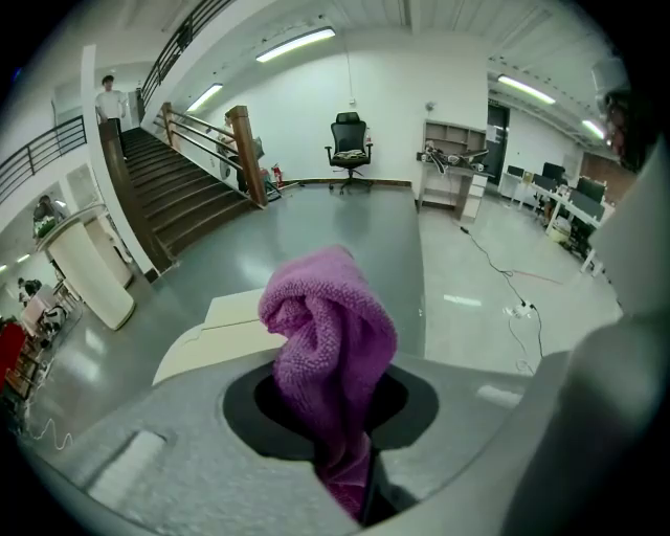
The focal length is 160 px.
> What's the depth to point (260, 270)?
around 0.87 m
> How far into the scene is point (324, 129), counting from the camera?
around 2.11 m
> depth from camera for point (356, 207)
around 1.53 m
